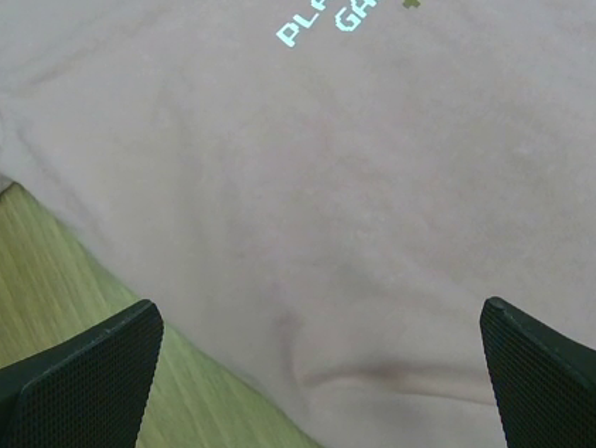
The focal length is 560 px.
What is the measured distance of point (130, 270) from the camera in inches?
11.27

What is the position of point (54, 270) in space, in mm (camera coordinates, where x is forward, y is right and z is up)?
(294, -125, -24)

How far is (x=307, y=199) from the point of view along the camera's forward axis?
28.0 centimetres

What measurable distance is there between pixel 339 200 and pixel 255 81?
80 millimetres

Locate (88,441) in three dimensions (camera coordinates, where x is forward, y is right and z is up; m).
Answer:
(0.109, -0.041, -0.042)

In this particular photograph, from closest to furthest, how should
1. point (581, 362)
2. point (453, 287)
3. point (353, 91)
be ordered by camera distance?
1. point (581, 362)
2. point (453, 287)
3. point (353, 91)

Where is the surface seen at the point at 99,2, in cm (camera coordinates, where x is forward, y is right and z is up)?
(32.6, -11.2, 12.6)

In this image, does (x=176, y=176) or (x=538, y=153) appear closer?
(x=538, y=153)

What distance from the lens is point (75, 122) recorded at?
0.310 m

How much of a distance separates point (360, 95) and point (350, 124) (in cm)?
1.6

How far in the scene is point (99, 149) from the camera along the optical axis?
0.997ft

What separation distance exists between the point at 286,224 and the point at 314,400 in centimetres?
8.6

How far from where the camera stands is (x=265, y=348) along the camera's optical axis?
26.8 cm

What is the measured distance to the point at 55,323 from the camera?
0.287m

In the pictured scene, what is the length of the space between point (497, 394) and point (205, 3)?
0.265 m

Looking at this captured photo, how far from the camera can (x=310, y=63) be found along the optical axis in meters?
0.297

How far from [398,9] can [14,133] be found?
0.219 metres

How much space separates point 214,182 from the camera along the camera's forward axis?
0.951 feet

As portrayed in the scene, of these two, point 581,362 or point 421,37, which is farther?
point 421,37

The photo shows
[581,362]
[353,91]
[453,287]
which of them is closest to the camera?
[581,362]

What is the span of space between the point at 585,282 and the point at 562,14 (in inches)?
5.56

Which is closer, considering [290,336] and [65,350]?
[65,350]

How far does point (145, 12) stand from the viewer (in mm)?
319
